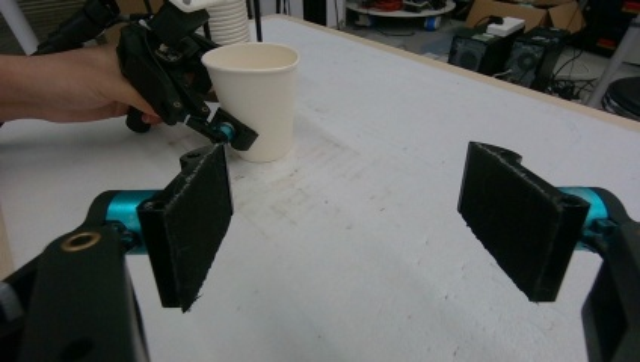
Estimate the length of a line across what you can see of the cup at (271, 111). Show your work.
Physical span ≈ 10.4 cm
Edge pixels: (243, 42), (287, 151)
Apparent span = √((287 − 243)² + (151 − 42)²) = 118 px
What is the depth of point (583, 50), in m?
2.217
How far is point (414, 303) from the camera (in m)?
0.198
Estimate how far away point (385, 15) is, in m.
2.766
